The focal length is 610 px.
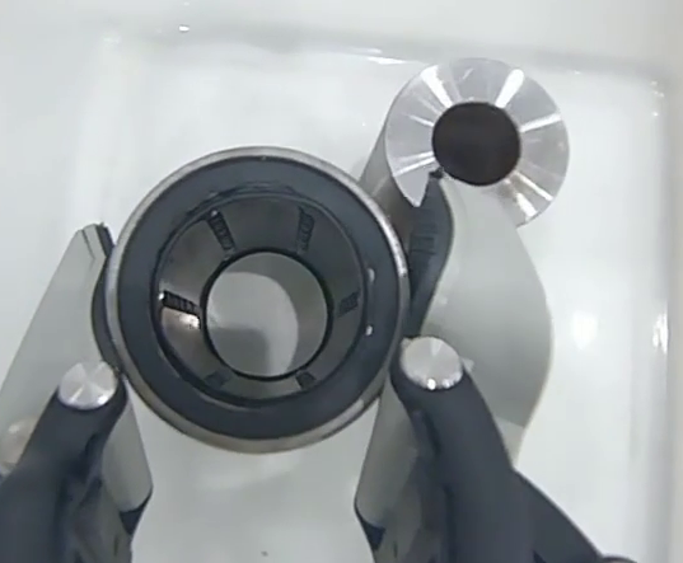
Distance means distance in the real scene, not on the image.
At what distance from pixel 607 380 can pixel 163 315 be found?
0.127 metres

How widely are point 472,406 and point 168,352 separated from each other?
49 millimetres

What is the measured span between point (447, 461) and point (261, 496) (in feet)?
0.319

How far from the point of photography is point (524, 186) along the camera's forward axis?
0.425 feet

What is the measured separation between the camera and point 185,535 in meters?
0.162

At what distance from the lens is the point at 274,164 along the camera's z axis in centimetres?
10.9

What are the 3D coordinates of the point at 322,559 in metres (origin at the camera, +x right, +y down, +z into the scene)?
(-0.006, 0.073, 0.164)

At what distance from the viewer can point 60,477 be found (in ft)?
0.244

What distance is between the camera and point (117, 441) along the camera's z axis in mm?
84

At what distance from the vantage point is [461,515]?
0.074 metres

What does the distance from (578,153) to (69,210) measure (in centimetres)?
14.8

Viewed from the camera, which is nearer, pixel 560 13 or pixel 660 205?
pixel 560 13

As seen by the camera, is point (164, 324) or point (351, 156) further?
point (351, 156)

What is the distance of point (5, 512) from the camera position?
0.070 meters

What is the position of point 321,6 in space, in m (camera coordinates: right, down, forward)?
(-0.006, -0.076, 0.161)

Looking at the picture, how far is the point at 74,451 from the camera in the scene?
78 millimetres

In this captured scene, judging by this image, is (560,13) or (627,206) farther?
(627,206)
